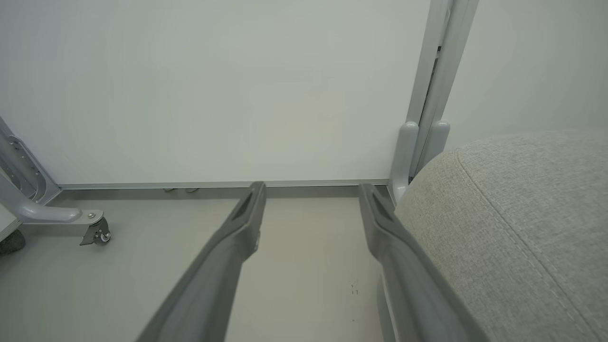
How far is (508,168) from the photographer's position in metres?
0.199

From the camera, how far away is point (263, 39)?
41.7 centimetres

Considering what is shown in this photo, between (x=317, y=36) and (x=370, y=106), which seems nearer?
(x=317, y=36)

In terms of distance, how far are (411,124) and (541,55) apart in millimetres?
262

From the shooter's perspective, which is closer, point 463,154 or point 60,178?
point 463,154

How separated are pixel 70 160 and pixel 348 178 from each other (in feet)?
2.386

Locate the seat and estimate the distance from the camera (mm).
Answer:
(512, 223), 166 mm

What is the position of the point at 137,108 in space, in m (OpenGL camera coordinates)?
(-0.362, 0.135, -0.499)

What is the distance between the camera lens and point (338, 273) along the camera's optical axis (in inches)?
18.95

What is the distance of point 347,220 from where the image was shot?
23.23 inches

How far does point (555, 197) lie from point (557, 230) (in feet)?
0.100

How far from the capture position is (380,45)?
42.0cm

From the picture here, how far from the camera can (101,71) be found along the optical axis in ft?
1.484

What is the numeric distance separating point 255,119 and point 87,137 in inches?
16.41

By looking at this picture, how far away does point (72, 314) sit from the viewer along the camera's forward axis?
1.414 ft

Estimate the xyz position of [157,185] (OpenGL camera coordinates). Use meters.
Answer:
(-0.395, -0.039, -0.627)

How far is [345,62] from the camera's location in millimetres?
438

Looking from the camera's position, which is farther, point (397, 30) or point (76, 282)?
point (76, 282)
